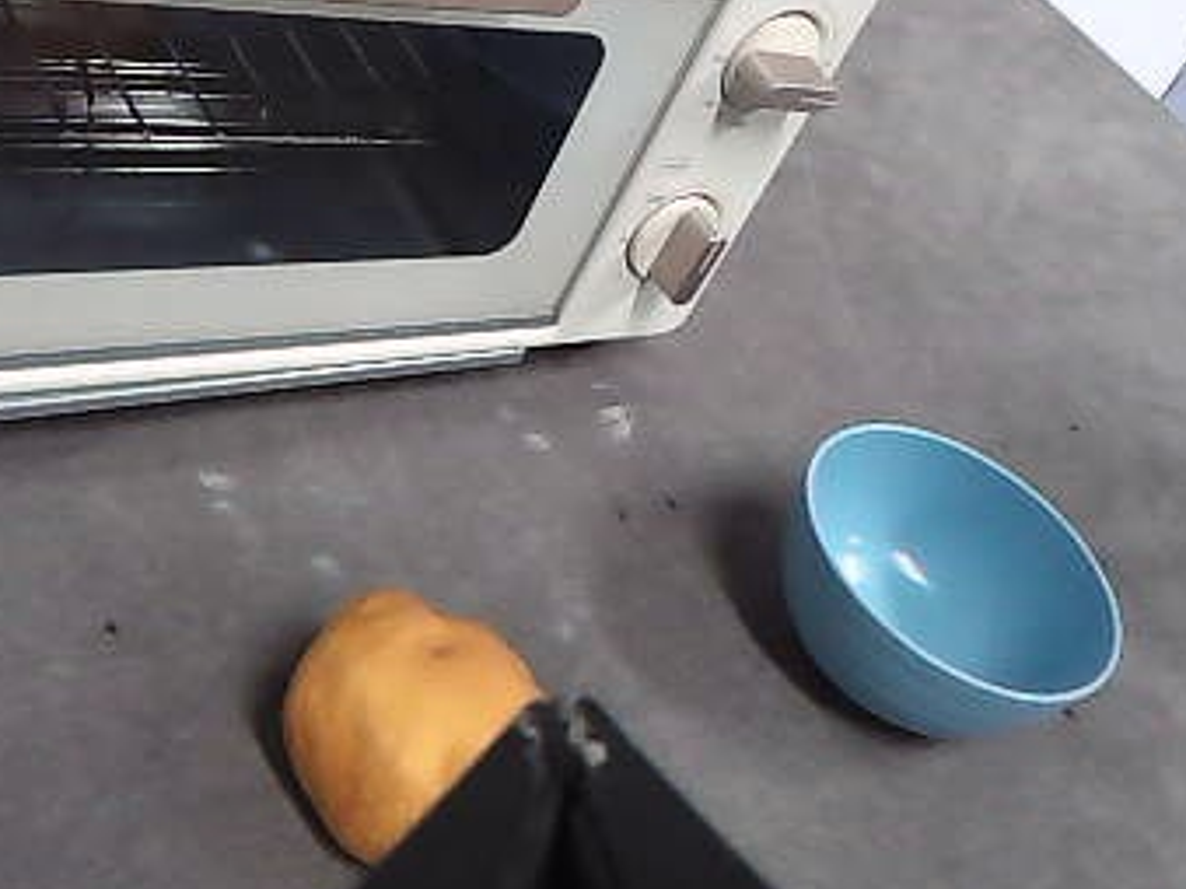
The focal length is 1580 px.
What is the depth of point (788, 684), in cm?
54.1
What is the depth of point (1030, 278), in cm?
82.0
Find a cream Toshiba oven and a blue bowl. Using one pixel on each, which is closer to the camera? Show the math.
Cream Toshiba oven: pixel (57, 1), depth ≈ 37.3 cm
Blue bowl: pixel (949, 603), depth ≈ 57.9 cm
Comparison: 37.3 < 57.9
Closer: cream Toshiba oven
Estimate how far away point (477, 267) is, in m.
0.529
